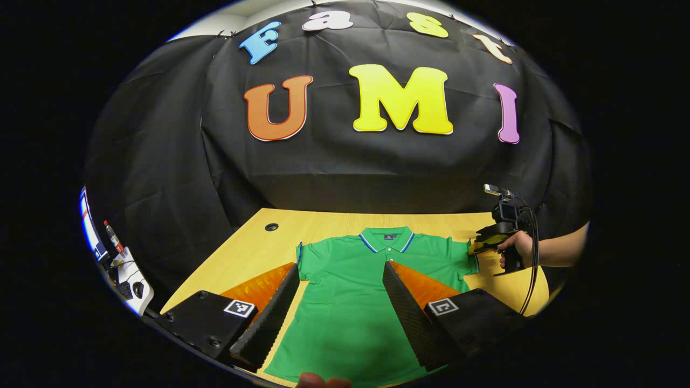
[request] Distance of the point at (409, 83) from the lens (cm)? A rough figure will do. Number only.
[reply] 41
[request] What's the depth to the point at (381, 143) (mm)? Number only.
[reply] 518
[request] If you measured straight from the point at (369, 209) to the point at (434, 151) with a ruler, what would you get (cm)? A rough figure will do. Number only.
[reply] 34
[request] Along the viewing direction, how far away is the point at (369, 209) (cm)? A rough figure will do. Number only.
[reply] 64
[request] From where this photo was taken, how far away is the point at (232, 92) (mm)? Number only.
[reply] 488
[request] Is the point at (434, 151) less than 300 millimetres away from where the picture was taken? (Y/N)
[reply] N.
